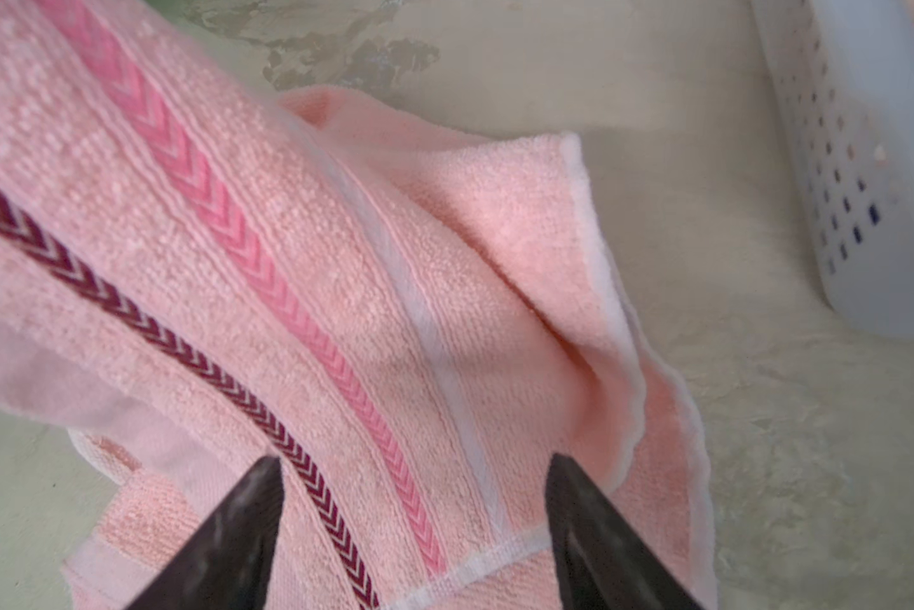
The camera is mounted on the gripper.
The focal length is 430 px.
Operator: To drag the white basket @ (860, 165) toward the centre of the photo, which way should it be pulled, left or right?
Robot: Left.
Operator: Where, left or right, would the white basket @ (860, 165) be in a top-bottom flipped copy of the picture?
Robot: Right.
